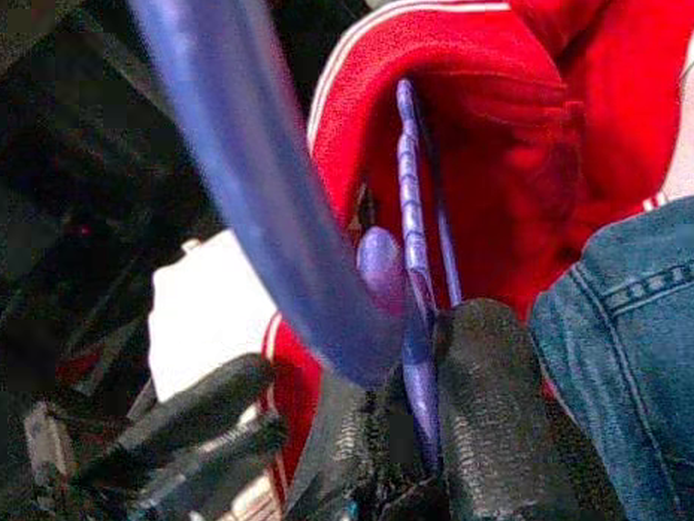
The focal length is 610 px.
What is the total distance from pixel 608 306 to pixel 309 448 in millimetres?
190

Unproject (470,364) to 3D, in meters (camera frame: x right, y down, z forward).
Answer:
(0.015, 0.013, 0.072)

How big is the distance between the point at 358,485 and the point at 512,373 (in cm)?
2.3

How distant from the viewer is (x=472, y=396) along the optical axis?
67mm

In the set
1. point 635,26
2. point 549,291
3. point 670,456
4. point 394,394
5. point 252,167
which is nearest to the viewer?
point 252,167

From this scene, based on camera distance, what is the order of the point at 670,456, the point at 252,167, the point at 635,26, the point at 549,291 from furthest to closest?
1. the point at 635,26
2. the point at 549,291
3. the point at 670,456
4. the point at 252,167

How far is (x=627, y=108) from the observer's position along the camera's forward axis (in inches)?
13.24

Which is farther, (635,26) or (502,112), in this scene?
(635,26)

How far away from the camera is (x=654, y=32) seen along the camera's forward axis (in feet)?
1.193

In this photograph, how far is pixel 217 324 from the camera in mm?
405

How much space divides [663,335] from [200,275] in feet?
1.060

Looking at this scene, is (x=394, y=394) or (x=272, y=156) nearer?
(x=272, y=156)

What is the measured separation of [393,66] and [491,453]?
0.413 feet

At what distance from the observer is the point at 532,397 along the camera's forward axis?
0.066m

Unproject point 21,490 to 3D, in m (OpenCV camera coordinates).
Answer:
(-0.106, 0.075, 0.201)

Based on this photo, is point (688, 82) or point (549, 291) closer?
point (549, 291)

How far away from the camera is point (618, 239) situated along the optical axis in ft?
0.788

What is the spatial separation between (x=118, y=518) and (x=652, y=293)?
201 mm

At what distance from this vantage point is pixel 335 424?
0.067m

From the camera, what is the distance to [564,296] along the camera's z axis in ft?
0.804

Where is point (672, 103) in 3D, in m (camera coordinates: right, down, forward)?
(0.190, -0.092, 0.343)

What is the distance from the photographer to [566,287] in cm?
24.7
